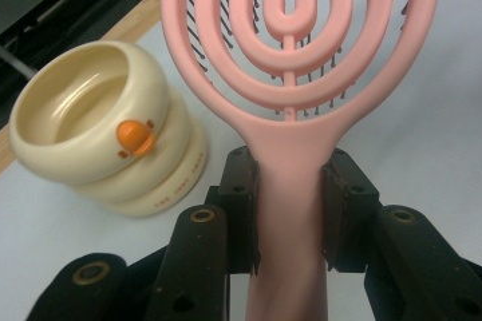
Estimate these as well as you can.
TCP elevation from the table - 10.1 centimeters
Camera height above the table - 20.5 centimeters
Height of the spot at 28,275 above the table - 0.0 centimeters
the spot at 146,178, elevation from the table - 5.2 centimeters
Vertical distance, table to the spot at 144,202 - 2.7 centimeters
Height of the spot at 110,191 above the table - 5.5 centimeters
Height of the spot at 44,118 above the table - 8.6 centimeters
